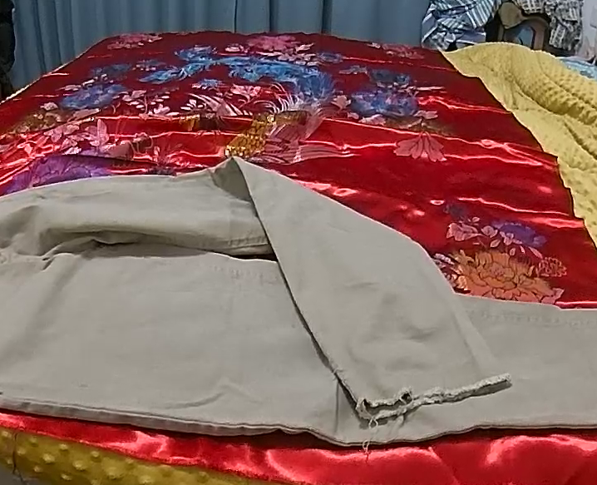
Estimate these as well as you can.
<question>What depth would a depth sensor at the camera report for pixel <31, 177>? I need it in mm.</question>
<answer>698</answer>
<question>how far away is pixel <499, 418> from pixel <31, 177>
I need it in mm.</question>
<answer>702</answer>
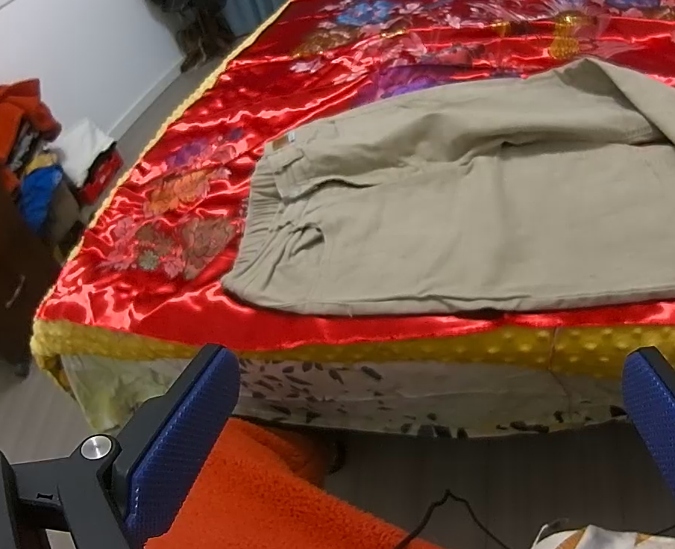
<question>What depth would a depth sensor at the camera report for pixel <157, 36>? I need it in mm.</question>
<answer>2337</answer>
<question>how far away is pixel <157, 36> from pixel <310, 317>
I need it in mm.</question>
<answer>2637</answer>
